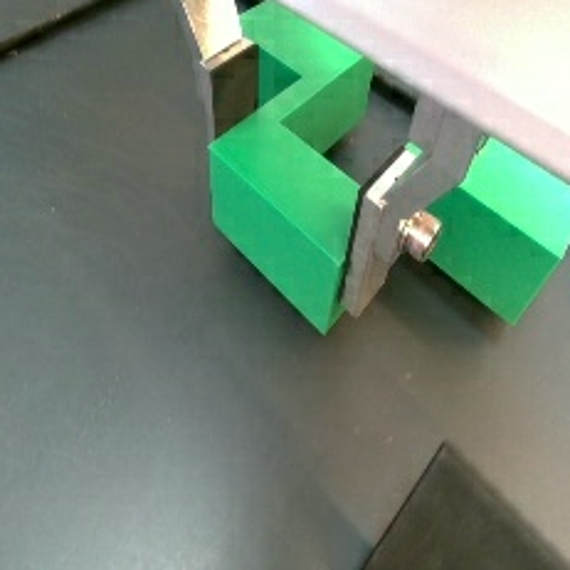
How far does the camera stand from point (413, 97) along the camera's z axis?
0.751 feet

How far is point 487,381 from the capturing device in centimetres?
15.4

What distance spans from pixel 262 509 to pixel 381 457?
44 mm

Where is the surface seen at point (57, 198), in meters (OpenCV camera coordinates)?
(-0.106, -0.030, 0.175)

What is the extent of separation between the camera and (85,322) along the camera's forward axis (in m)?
0.15

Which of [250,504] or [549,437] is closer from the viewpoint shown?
[250,504]

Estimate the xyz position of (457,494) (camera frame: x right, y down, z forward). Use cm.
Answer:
(4.3, 3.9, 9.6)

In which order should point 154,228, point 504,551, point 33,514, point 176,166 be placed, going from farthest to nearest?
point 176,166, point 154,228, point 33,514, point 504,551

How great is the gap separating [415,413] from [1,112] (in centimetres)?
23.2

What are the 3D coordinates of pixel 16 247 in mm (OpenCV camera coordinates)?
(-116, -12, 160)

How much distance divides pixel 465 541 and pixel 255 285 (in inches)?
3.97

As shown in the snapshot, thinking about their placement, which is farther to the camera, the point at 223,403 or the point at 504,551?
the point at 223,403

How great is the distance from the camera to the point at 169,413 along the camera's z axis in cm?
13.4

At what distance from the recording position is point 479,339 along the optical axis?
0.534 ft

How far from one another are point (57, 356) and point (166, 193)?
75 mm

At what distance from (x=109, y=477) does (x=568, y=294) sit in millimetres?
199

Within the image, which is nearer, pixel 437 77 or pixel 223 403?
pixel 437 77

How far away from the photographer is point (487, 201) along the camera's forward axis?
0.15 metres

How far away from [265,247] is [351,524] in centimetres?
8.1

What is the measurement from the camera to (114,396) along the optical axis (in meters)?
0.14

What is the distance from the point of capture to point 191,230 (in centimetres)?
17.5

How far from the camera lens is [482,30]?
0.06 metres

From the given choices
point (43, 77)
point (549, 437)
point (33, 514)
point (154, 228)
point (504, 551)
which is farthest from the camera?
point (43, 77)
